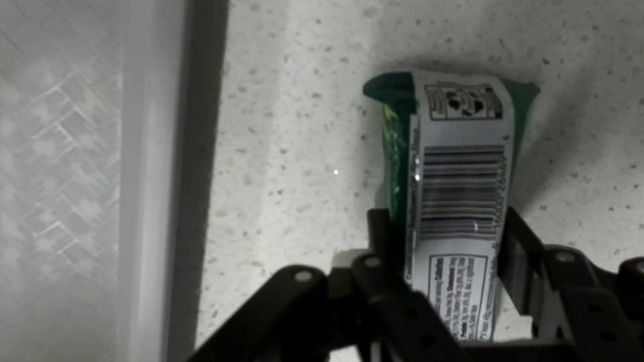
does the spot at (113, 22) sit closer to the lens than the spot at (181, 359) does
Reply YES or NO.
YES

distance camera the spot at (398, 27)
14.9 cm

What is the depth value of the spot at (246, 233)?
17.2 cm

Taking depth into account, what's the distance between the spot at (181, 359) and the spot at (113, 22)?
12.7 cm

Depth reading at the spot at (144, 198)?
14.7 cm

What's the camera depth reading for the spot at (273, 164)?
16.3 cm

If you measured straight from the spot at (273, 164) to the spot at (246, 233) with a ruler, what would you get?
2.8 cm

